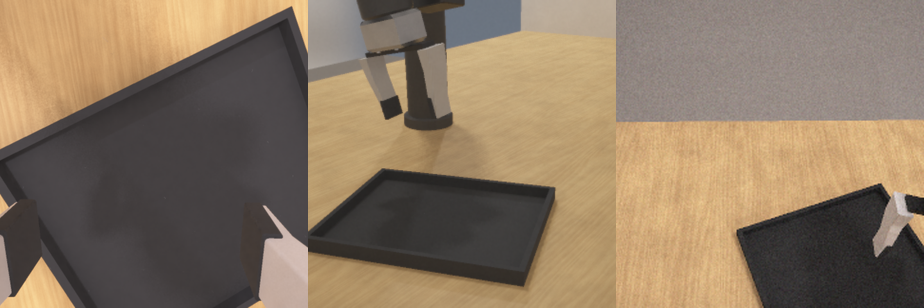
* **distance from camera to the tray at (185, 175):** 10 inches.
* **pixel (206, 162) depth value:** 10 inches.
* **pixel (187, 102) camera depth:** 9 inches.
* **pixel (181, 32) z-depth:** 9 inches.
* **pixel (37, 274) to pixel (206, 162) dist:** 6 inches.
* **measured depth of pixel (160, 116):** 9 inches.
